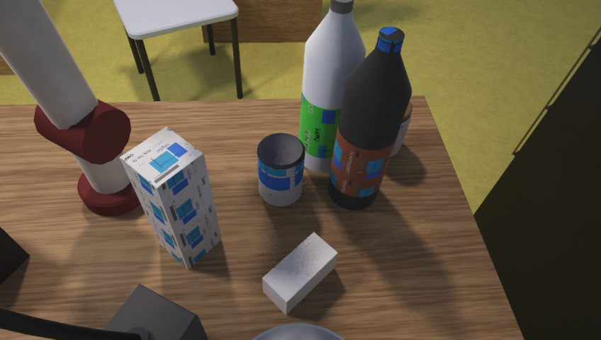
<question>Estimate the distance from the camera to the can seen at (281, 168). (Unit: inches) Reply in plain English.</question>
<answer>Close to 23.7 in.</answer>
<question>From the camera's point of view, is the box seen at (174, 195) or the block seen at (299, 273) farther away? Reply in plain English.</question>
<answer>It's the block.</answer>
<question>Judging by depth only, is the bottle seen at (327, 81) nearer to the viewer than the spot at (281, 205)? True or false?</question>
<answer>true</answer>
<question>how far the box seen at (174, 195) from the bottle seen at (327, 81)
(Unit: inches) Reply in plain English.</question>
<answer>Somewhere around 10.3 in.</answer>
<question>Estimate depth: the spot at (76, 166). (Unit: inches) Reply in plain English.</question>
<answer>Roughly 28.3 in.</answer>
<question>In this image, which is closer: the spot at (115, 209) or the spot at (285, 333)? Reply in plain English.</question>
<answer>That would be the spot at (285, 333).</answer>
